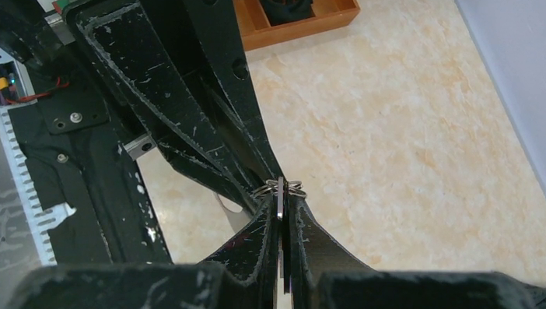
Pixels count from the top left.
Which is nearer to the camera, would you say: pixel <358, 70> or pixel <216, 205>?

Pixel <216, 205>

Which is nearer to the camera, would you say: pixel <98, 293> or pixel <457, 58>?

Pixel <98, 293>

Which is nearer to the camera, would you say: pixel <323, 160> or pixel <439, 89>?

Pixel <323, 160>

